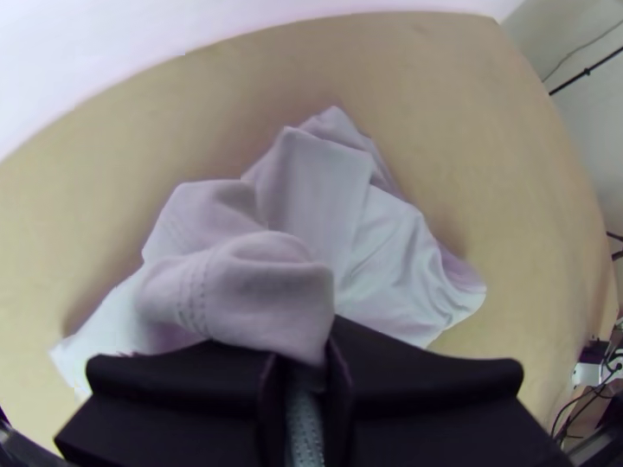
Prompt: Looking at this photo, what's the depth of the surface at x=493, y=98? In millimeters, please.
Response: 354 millimeters.

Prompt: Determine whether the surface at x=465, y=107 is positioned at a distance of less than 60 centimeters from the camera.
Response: Yes.

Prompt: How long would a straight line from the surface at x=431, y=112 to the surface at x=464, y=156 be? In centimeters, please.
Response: The distance is about 6.3 centimeters.

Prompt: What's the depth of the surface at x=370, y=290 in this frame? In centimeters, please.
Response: It's 22.8 centimeters away.

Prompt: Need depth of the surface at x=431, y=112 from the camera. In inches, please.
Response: 12.2 inches, roughly.

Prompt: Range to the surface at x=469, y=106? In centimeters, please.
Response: Approximately 33.2 centimeters.

